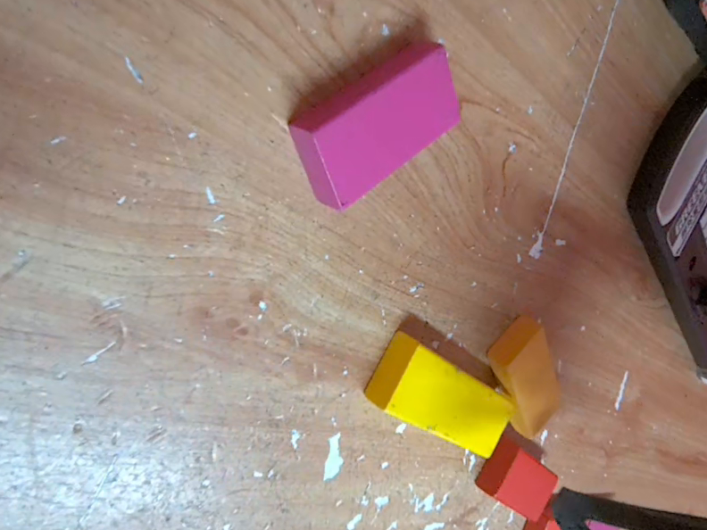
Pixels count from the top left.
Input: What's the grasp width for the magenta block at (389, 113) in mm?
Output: 31 millimeters
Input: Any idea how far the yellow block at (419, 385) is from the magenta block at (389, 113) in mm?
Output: 107 millimeters
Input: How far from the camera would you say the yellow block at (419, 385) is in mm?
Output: 249 millimeters
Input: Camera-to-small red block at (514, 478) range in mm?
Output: 324 millimeters
